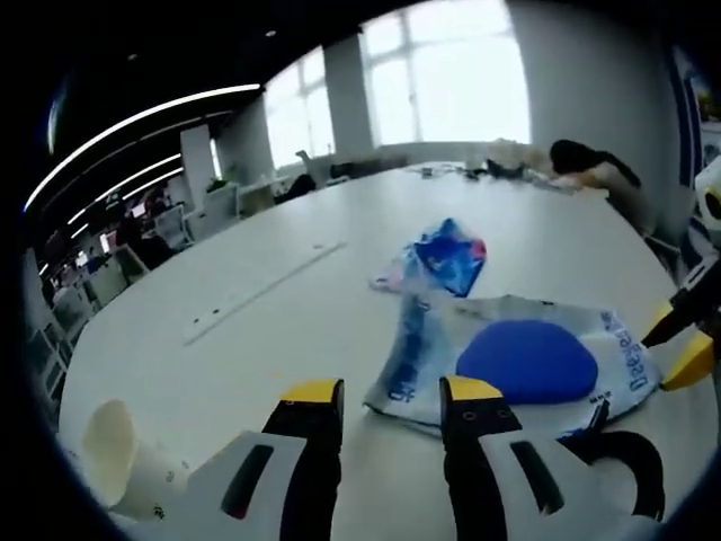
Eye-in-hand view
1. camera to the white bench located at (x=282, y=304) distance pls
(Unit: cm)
Roughly 25.6 cm.
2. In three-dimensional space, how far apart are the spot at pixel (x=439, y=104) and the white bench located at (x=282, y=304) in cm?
Roughly 243.5 cm.
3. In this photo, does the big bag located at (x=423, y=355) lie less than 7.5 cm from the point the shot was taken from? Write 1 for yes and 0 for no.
0
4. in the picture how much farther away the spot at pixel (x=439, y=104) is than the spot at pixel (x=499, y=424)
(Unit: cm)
Roughly 177.9 cm.
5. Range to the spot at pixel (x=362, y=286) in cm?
Roughly 26.8 cm.
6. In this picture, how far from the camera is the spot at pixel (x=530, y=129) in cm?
Roughly 143.3 cm.
